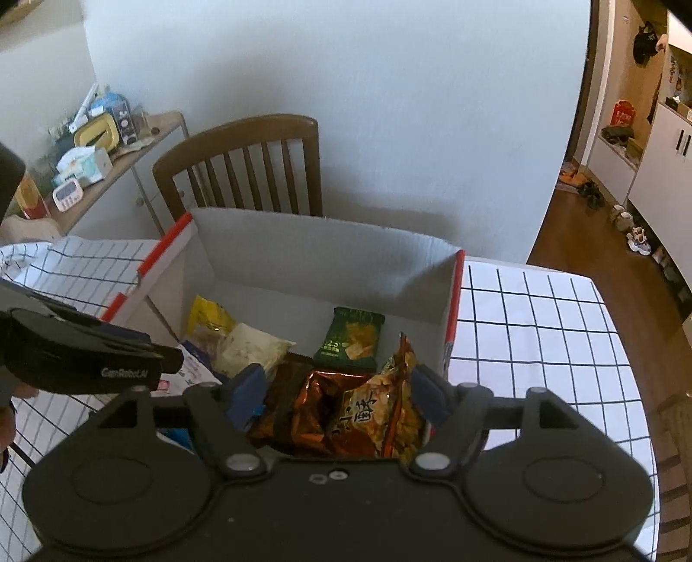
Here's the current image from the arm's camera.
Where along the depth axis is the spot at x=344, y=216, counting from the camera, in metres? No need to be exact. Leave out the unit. 1.15
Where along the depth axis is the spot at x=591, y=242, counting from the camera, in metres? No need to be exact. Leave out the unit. 1.50
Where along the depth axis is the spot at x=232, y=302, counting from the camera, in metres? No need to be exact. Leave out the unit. 0.36
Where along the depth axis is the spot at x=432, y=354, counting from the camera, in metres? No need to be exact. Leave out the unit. 0.30
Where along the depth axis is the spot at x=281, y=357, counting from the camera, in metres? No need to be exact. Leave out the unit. 0.27
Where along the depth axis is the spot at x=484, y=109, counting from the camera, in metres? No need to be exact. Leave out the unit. 0.76
